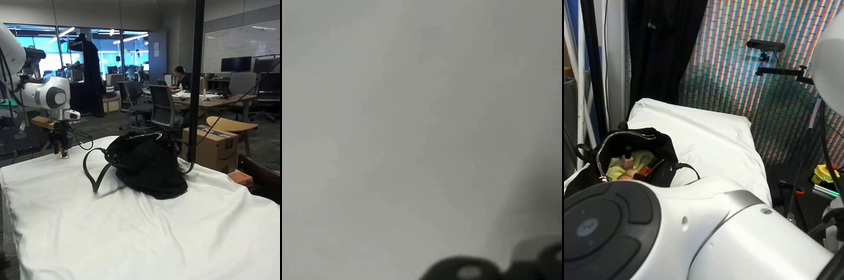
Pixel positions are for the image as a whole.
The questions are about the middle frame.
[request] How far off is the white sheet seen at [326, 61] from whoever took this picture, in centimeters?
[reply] 17.9 centimeters
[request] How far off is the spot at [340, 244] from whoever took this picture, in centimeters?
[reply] 19.1 centimeters
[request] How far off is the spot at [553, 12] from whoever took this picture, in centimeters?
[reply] 16.7 centimeters
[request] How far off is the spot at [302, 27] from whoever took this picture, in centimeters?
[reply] 17.8 centimeters
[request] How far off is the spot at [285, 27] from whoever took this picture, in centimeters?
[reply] 17.9 centimeters
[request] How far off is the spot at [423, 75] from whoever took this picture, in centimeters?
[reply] 17.6 centimeters
